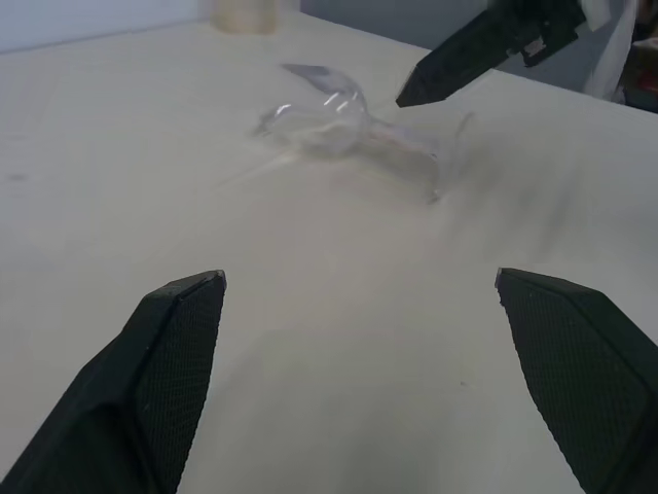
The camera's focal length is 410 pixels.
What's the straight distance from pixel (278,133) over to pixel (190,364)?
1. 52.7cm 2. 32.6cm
2
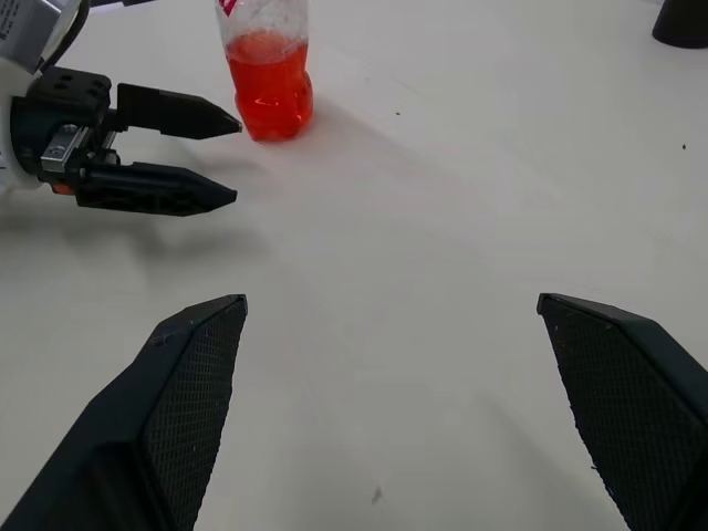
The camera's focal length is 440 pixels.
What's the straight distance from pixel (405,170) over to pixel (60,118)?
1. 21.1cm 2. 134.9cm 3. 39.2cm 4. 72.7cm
1
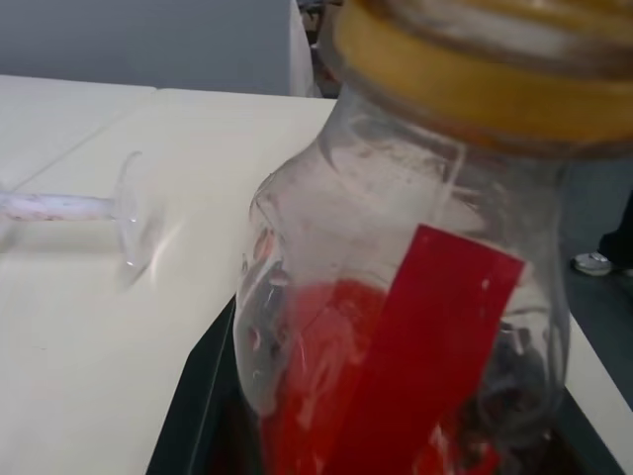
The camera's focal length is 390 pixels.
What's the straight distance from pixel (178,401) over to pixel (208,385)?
0.6cm
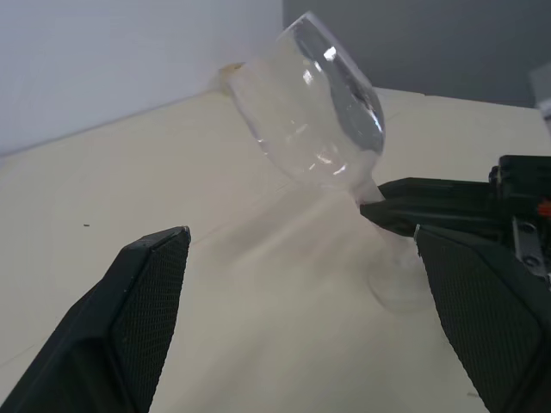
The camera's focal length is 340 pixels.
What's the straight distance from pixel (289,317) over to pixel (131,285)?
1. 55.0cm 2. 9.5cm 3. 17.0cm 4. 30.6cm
3
